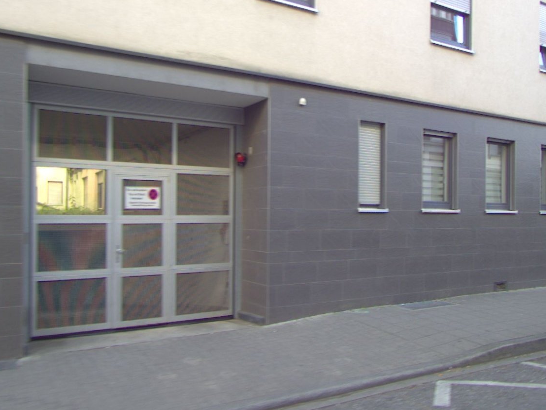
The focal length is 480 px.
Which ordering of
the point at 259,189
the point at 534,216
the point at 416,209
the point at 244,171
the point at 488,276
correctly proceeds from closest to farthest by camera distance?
the point at 259,189, the point at 244,171, the point at 416,209, the point at 488,276, the point at 534,216

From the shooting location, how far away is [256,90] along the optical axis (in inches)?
267

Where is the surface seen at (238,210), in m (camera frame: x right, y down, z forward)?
(-0.55, 0.08, 7.45)

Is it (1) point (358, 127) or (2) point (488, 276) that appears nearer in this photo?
(1) point (358, 127)

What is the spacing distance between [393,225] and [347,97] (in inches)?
85.5

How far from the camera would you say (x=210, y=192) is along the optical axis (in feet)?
26.3

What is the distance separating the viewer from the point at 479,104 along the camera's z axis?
30.0 ft

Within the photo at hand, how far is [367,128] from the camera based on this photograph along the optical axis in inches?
309

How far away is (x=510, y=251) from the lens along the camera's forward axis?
9.63m

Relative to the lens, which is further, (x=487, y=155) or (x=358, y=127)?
(x=487, y=155)

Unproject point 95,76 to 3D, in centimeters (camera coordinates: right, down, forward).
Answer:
(-226, -157, 605)

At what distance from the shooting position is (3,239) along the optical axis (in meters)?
5.02

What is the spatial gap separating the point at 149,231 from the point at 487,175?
7604 mm

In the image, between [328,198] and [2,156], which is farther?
[328,198]

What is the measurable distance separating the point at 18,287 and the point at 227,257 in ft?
9.50

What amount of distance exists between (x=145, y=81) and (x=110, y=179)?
4.45 ft

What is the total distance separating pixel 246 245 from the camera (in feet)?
24.0

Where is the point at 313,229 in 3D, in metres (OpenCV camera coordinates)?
(0.60, 0.34, 7.14)

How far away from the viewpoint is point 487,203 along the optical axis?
951 centimetres

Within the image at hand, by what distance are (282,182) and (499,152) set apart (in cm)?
545

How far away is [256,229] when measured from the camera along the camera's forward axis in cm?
692

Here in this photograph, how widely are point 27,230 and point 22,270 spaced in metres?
0.47

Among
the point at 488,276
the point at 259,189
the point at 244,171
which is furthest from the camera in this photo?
the point at 488,276
